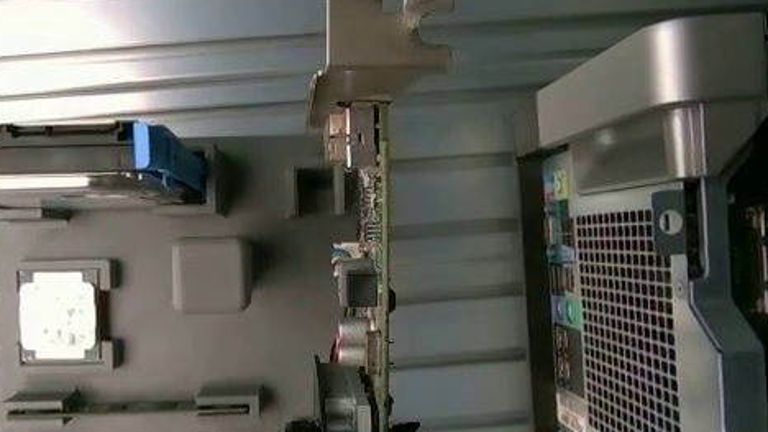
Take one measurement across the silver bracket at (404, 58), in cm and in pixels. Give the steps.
Real span ≈ 2.4 cm
Opposite edges: (326, 55), (449, 60)
Apparent span = sqrt((449 - 326)^2 + (60 - 55)^2) = 123 px
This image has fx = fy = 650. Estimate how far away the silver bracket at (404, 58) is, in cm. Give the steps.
Depth = focal length * real span / apparent span = 650 * 2.4 / 123 = 12.7 cm
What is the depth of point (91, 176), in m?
0.237
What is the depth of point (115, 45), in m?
0.387
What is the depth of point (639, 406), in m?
0.287
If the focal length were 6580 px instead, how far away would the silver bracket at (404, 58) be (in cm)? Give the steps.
Depth = focal length * real span / apparent span = 6580 * 2.4 / 123 = 128.4 cm
